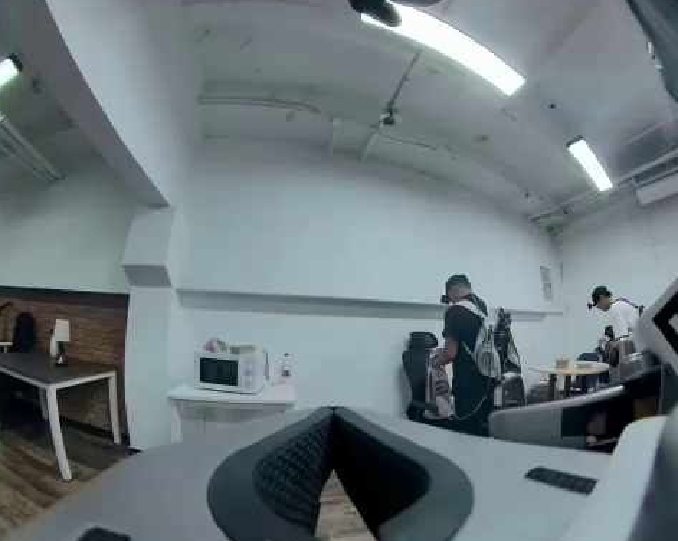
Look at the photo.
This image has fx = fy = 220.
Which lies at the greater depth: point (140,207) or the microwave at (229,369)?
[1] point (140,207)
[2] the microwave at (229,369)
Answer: [1] point (140,207)
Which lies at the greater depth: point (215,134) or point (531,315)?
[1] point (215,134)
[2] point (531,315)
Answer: [2] point (531,315)
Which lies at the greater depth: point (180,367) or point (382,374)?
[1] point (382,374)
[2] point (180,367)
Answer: [1] point (382,374)
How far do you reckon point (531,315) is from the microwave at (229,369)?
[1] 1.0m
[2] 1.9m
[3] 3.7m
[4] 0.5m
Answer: [3] 3.7m
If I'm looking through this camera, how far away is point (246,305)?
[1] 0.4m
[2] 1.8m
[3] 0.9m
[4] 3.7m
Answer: [2] 1.8m
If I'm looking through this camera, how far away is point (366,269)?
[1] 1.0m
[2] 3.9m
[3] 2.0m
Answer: [3] 2.0m
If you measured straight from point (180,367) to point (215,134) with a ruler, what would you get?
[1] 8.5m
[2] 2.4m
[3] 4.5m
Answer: [2] 2.4m
